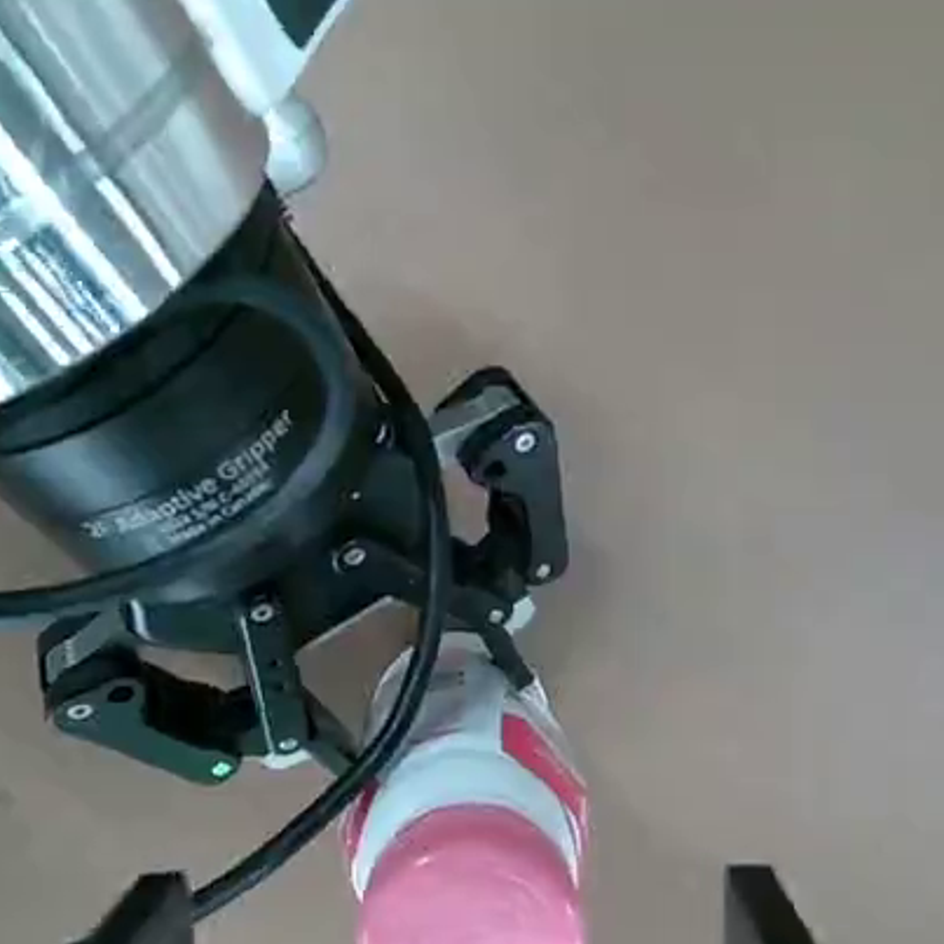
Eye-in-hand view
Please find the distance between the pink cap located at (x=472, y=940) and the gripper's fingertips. Around 11 millimetres to the pink cap located at (x=472, y=940).
